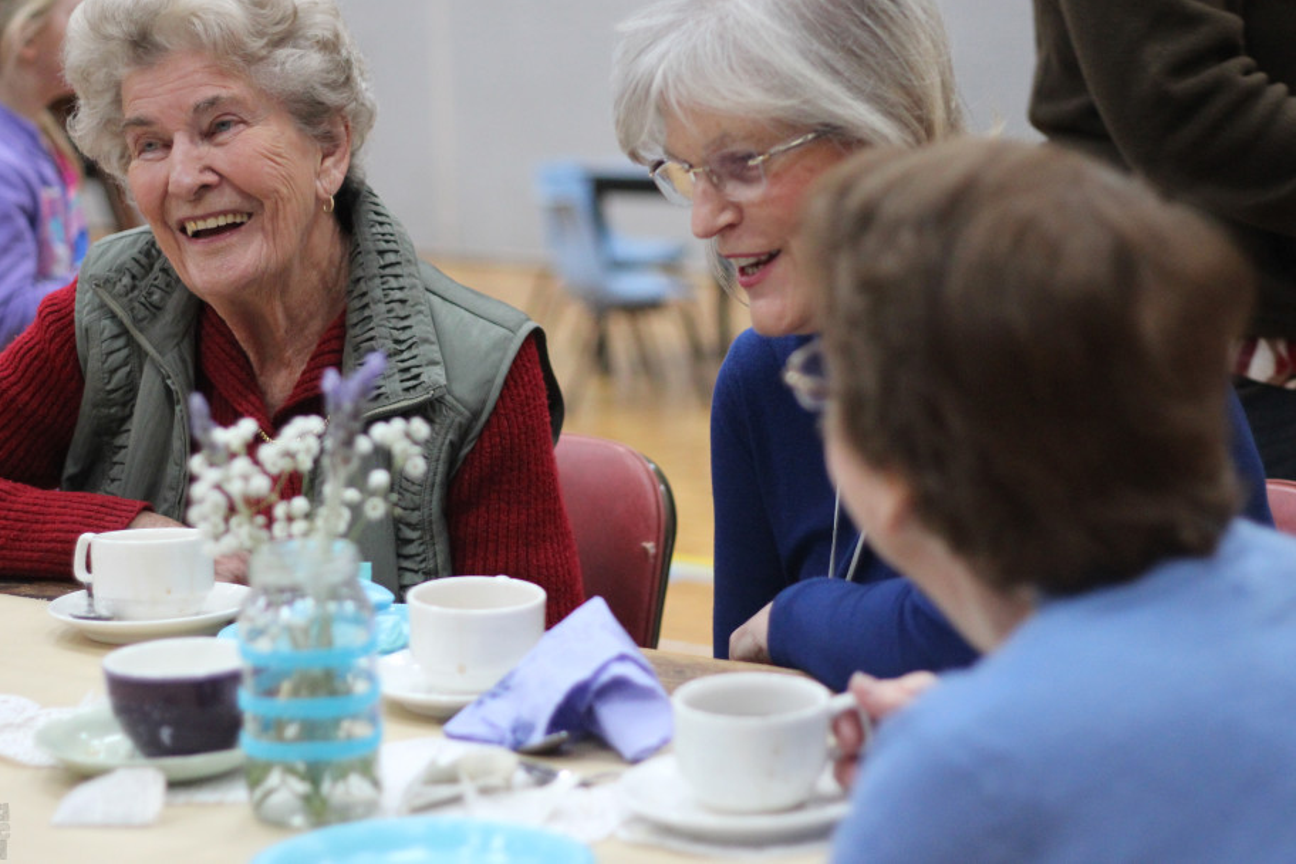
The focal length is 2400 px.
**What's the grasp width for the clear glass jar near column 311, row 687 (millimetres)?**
79 millimetres

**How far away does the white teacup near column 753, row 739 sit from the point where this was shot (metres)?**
1.338 metres

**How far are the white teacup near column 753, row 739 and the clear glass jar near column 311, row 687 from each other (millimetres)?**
254 millimetres

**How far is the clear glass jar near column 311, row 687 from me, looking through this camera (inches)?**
54.0 inches

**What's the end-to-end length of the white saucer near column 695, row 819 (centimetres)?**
12.6 centimetres

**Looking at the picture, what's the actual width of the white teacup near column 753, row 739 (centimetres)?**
10.4 centimetres

